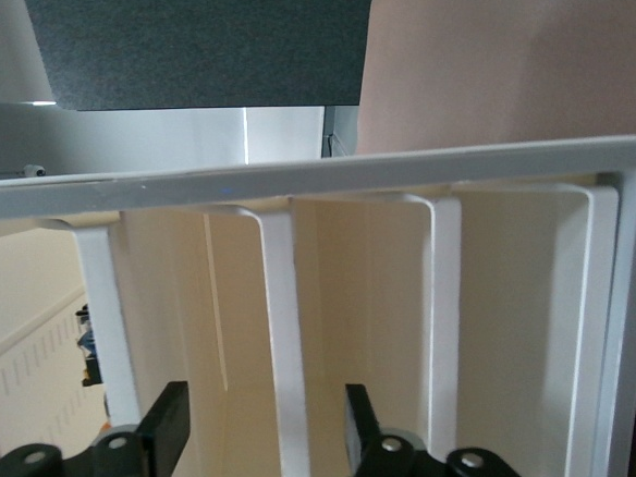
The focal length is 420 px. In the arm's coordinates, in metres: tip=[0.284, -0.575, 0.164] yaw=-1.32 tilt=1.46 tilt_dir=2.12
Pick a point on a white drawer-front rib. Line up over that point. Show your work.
White drawer-front rib: pixel (278, 352)
Going straight down, the gripper lands at: (614, 380)
Gap right in the picture ≈ -0.012 m
Gap up in the picture ≈ 0.021 m
Picture right, in the arm's axes = (cos(yaw), sin(yaw)) = (cos(-1.32), sin(-1.32)) = (0.248, -0.969)
Picture up, in the arm's axes = (-sin(yaw), cos(yaw)) = (0.969, 0.248)
Move = gap right · picture right + gap up · picture up = -0.012 · (0.248, -0.969) + 0.021 · (0.969, 0.248) = (0.017, 0.017) m
Goal = tip + move = (0.284, -0.575) + (0.017, 0.017) = (0.301, -0.558) m
Length of the move = √(0.017² + 0.017²) = 0.024 m
Lined up before moving (within 0.02 m)? 0.024 ≥ 0.02, so no
